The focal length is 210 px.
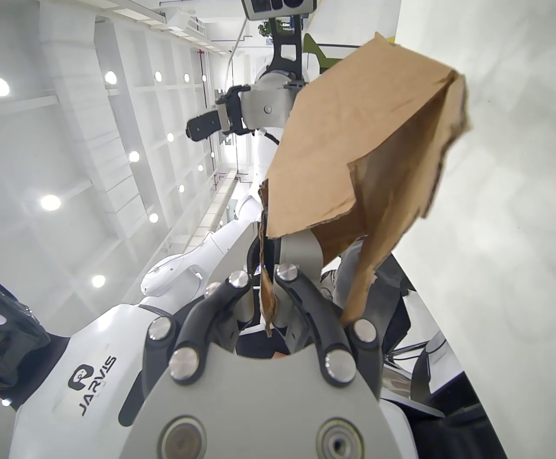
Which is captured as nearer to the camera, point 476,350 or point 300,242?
point 300,242

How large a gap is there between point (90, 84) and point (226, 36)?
3807 millimetres

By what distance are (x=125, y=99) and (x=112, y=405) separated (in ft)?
17.89

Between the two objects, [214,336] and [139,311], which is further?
[139,311]

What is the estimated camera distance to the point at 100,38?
11.883ft

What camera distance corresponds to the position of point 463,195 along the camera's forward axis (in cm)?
26.6

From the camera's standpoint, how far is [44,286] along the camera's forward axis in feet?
10.54

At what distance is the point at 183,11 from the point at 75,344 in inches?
246.87

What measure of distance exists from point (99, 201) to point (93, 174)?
54.1 cm

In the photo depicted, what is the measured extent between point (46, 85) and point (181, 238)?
4013 millimetres

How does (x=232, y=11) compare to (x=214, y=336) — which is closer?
(x=214, y=336)

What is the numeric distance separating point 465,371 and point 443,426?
47.2 centimetres

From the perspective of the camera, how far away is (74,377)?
257mm

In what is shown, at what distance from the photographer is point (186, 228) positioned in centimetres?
608.5

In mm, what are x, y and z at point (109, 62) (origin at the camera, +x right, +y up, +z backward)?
(-3088, 3144, -3826)

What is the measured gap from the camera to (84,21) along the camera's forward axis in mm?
3158

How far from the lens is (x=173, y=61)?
5.11 m

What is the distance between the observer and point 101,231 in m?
4.11

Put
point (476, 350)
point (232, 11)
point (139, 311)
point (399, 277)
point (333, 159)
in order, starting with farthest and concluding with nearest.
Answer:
point (232, 11) > point (399, 277) > point (139, 311) > point (476, 350) > point (333, 159)

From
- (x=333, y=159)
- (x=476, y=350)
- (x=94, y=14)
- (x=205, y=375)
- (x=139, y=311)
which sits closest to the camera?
(x=205, y=375)

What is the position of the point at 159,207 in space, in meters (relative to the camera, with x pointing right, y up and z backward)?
(-2.654, 0.376, -5.095)

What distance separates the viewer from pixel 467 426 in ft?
1.46

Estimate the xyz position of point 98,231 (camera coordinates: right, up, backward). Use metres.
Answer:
(-3.348, -0.167, -4.046)
